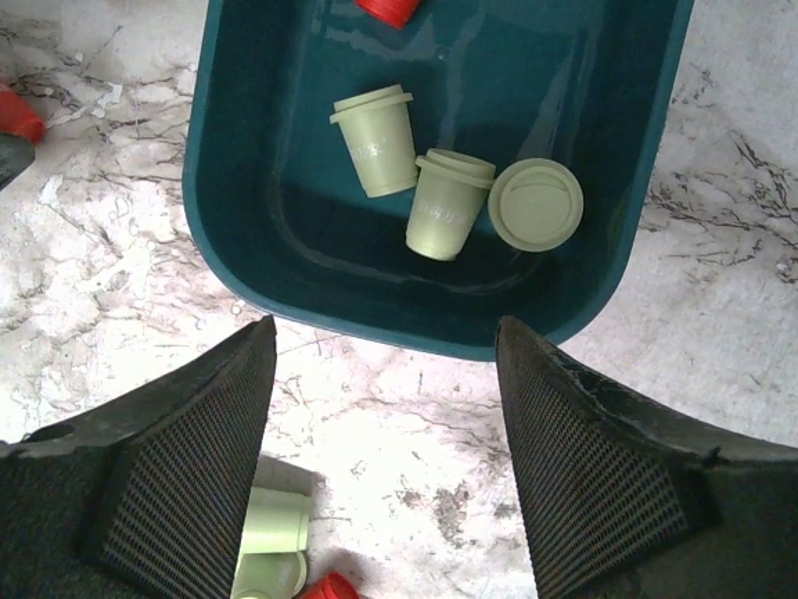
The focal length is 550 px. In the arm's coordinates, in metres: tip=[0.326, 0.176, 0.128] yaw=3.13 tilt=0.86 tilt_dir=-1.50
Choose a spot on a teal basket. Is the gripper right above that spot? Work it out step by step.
Teal basket: pixel (539, 47)
Going straight down, the gripper lands at: (395, 310)
Offset right in the image ≈ 0.062 m
Offset up in the image ≈ 0.115 m
Image right, in the arm's axes = (cos(yaw), sin(yaw)) = (cos(3.13), sin(3.13)) = (-1.000, 0.012)
Image up, in the arm's axes = (-sin(yaw), cos(yaw)) = (-0.012, -1.000)
Move = offset right · image right + offset up · image up = 0.062 · (-1.000, 0.012) + 0.115 · (-0.012, -1.000) = (-0.063, -0.114) m
Goal = tip + move = (0.326, 0.176) + (-0.063, -0.114) = (0.263, 0.062) m
Length of the move = √((-0.063)² + (-0.114)²) = 0.130 m
Lined up (within 0.02 m)? 0.130 ≥ 0.02, so no
